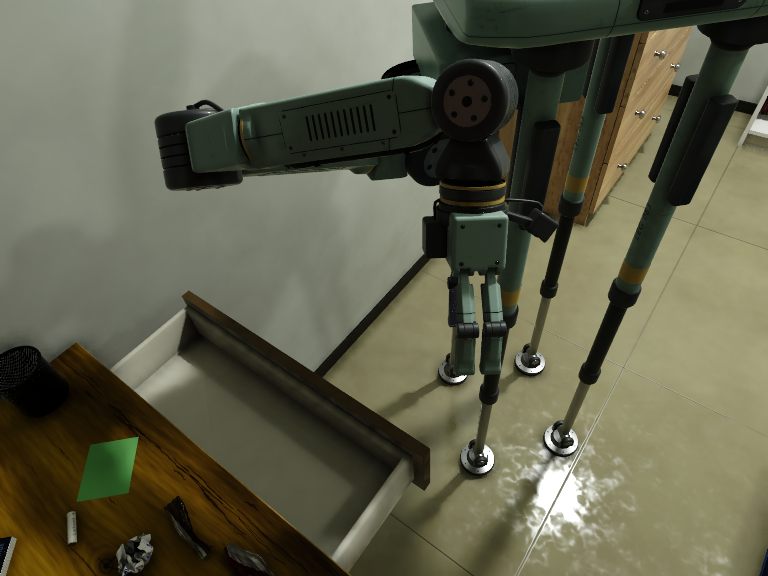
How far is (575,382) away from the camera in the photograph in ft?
5.355

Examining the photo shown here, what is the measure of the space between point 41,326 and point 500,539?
116.7cm

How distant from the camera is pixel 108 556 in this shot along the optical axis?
0.669m

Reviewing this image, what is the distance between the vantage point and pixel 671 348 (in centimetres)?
168.9

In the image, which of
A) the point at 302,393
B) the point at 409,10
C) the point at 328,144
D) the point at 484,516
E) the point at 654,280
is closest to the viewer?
the point at 328,144

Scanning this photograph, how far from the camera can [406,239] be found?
180.3 centimetres

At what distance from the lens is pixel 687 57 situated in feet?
8.320

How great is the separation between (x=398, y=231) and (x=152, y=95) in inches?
39.33

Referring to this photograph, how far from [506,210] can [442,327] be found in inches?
52.70

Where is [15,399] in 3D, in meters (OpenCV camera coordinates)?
(-0.549, 0.166, 0.766)

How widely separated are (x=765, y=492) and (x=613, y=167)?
117.6cm

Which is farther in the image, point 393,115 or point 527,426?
point 527,426

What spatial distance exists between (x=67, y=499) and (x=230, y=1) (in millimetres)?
819

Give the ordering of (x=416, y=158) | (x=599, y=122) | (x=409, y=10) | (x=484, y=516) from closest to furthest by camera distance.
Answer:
1. (x=416, y=158)
2. (x=599, y=122)
3. (x=409, y=10)
4. (x=484, y=516)

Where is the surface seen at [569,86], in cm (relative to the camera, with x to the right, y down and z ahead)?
(24.9, -27.1, 69.1)

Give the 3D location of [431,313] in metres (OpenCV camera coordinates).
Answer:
(0.171, 0.092, 1.853)

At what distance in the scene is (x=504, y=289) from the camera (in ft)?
2.969

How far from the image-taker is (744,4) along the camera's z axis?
1.773 feet

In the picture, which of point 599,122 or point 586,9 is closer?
point 586,9

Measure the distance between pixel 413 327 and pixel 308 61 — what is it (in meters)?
0.998

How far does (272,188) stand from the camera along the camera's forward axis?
3.767 ft

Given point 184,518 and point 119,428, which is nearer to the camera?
point 184,518

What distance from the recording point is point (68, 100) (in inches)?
28.88
